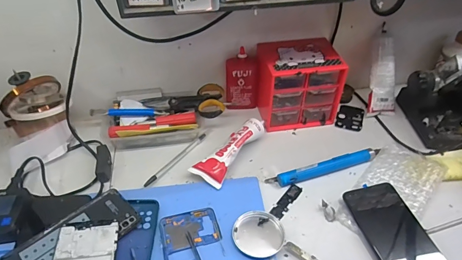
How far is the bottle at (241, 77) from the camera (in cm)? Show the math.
Edges: (241, 46), (242, 109)
Physical size across the view ≈ 11.3 cm
Apparent size = √((242 - 241)² + (109 - 46)²) = 63 px
Focal length ≈ 330 px
Distance = focal length × physical size / apparent size = 330 × 11.3 / 63 = 59.2 cm
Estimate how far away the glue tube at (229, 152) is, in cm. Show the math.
Edges: (197, 175), (263, 121)
Physical size across the view ≈ 13.3 cm
Apparent size = √((263 - 197)² + (175 - 121)²) = 85 px
Distance = focal length × physical size / apparent size = 330 × 13.3 / 85 = 51.6 cm
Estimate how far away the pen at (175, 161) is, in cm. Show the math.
Edges: (144, 187), (209, 130)
Physical size across the view ≈ 13.7 cm
Apparent size = √((209 - 144)² + (187 - 130)²) = 86 px
Distance = focal length × physical size / apparent size = 330 × 13.7 / 86 = 52.6 cm
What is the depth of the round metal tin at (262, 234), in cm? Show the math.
Edges: (231, 234), (285, 234)
Physical size across the view ≈ 6.8 cm
Apparent size = 285 - 231 = 54 px
Distance = focal length × physical size / apparent size = 330 × 6.8 / 54 = 41.6 cm
